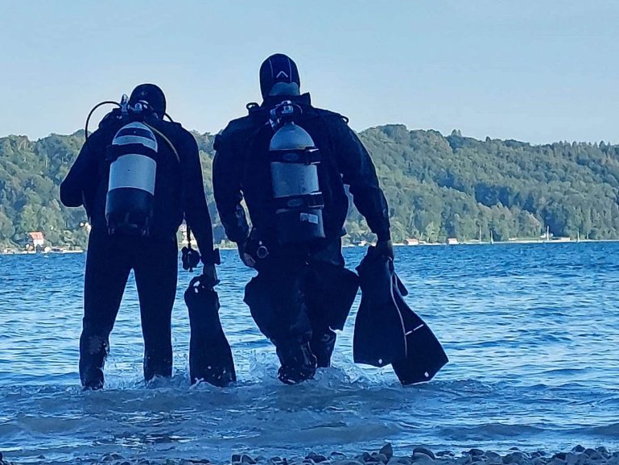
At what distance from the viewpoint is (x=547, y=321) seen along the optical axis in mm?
16497

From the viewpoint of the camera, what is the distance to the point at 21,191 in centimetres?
7568

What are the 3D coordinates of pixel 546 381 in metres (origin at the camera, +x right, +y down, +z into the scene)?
(1.91, 1.20, 9.65)

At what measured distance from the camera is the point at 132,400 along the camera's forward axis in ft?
26.7

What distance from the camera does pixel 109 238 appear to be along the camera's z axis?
26.2 ft

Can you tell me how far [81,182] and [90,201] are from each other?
0.47ft

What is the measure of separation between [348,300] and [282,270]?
20.5 inches

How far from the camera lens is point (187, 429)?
7.36 m

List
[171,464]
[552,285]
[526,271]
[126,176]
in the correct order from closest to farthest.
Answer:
[171,464], [126,176], [552,285], [526,271]

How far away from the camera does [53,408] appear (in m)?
8.20

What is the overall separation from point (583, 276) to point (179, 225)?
1145 inches

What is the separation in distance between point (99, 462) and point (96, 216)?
228cm

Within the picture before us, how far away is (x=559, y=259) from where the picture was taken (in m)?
55.2

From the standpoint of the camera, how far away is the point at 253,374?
31.1ft

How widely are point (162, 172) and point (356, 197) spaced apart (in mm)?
1354

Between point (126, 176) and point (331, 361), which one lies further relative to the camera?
point (331, 361)

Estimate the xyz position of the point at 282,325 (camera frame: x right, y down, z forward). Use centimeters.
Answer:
(-18, 64, 824)

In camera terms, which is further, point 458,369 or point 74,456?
point 458,369

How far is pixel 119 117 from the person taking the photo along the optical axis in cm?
815

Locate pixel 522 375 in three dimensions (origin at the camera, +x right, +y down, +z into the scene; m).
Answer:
(1.79, 1.20, 10.06)

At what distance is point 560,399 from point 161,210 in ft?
10.4

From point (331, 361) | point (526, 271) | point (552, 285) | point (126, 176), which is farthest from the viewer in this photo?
point (526, 271)

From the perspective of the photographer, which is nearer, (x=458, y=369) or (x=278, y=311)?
(x=278, y=311)
